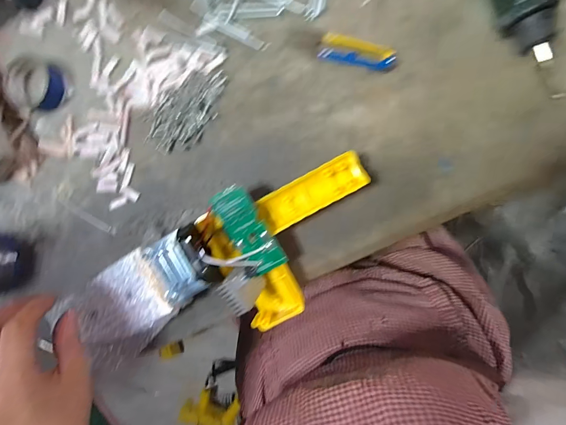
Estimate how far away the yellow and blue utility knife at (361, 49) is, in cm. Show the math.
Edges: (320, 44), (396, 61)
True size parallel to the image plane ≈ 7.2 cm
Size in the image = √((396 - 320)² + (61 - 44)²) = 78 px
Focal length ≈ 300 px
Depth = focal length × true size / size in the image = 300 × 7.2 / 78 = 27.7 cm
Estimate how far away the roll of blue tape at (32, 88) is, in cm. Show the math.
Edges: (3, 83), (68, 83)
True size parallel to the image plane ≈ 6.5 cm
Size in the image = 68 - 3 = 65 px
Depth = focal length × true size / size in the image = 300 × 6.5 / 65 = 30.0 cm
